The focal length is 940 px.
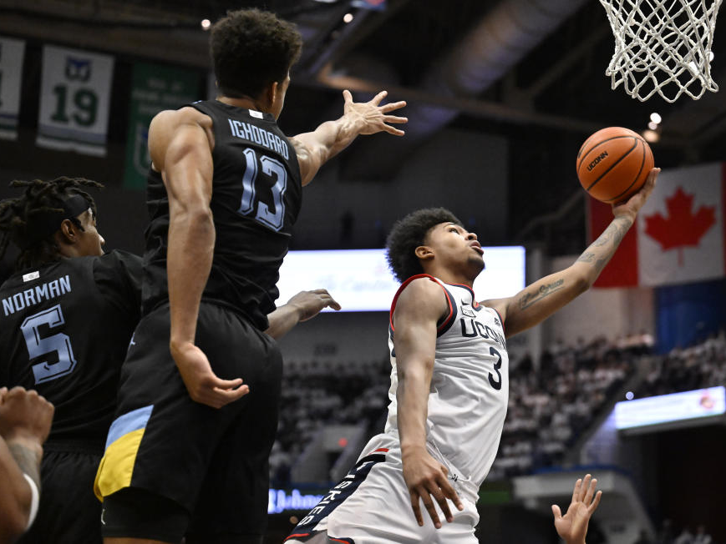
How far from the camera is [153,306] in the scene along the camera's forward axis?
2529 millimetres

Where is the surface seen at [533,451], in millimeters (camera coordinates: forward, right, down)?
(19068, 3465, 3660)

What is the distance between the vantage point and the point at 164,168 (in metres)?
2.55

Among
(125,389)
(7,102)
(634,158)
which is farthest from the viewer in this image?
(7,102)

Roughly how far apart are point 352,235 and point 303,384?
4.11 metres

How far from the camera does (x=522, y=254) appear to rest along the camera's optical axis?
22953 mm

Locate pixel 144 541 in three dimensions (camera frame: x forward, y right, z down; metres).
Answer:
(2.28, -0.53, 0.65)

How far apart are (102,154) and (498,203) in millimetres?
12267

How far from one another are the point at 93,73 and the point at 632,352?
536 inches

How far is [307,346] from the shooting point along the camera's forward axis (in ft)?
82.4

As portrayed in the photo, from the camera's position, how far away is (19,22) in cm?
1859

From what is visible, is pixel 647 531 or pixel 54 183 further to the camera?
pixel 647 531

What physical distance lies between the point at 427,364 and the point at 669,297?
20.1m

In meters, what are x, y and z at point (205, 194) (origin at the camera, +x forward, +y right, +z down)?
(2.45, -0.41, -0.20)

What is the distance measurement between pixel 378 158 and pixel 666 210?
24.5 ft

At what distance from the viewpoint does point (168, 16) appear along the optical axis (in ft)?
60.0

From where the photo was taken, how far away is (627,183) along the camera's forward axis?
411 centimetres

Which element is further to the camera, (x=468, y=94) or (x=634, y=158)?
(x=468, y=94)

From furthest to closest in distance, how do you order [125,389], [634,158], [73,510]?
[634,158] > [73,510] > [125,389]

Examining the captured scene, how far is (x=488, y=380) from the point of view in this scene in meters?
3.36

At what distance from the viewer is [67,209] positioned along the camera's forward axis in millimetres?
3226

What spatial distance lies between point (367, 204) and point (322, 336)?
12.2 ft

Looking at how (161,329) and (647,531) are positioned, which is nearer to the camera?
(161,329)
